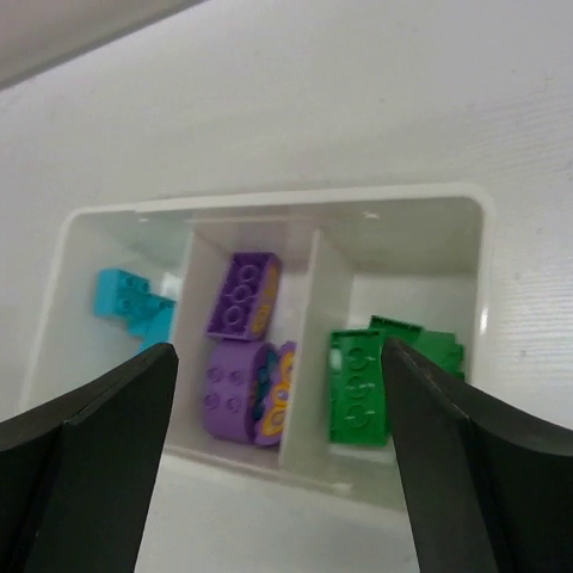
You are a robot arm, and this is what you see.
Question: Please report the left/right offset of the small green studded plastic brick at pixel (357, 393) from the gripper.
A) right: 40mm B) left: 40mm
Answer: A

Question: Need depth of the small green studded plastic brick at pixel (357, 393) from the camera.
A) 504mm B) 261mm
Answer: B

